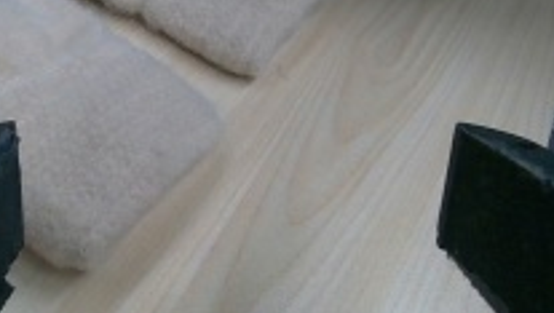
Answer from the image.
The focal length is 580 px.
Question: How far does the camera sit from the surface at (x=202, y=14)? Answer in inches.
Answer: 8.2 in

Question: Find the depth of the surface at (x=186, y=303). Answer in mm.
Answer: 158 mm

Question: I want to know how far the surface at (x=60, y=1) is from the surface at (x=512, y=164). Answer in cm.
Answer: 16.4 cm

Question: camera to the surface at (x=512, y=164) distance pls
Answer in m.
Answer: 0.089 m

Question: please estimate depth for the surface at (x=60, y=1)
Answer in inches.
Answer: 7.7 in

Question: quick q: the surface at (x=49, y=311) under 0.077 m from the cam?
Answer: no

